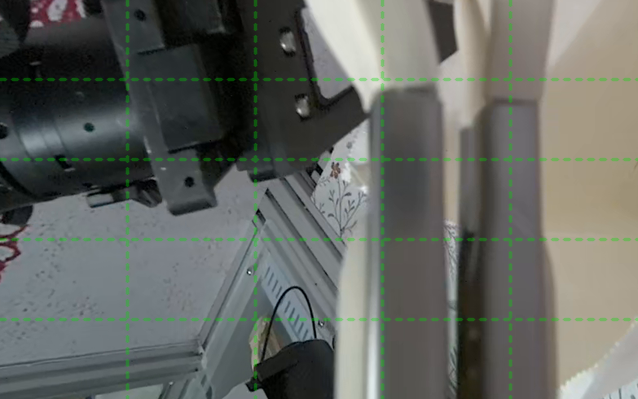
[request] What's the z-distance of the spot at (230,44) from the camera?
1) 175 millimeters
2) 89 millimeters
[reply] 1) 175 millimeters
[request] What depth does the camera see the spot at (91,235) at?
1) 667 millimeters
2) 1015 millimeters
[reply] 1) 667 millimeters
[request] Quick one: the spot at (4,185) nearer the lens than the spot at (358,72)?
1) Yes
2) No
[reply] 2) No
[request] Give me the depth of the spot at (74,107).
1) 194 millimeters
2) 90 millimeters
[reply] 1) 194 millimeters
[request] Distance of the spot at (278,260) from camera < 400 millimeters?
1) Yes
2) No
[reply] 2) No
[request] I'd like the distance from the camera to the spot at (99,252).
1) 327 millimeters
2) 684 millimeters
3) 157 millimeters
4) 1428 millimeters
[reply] 2) 684 millimeters
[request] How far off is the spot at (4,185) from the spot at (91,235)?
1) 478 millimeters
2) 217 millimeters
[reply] 1) 478 millimeters
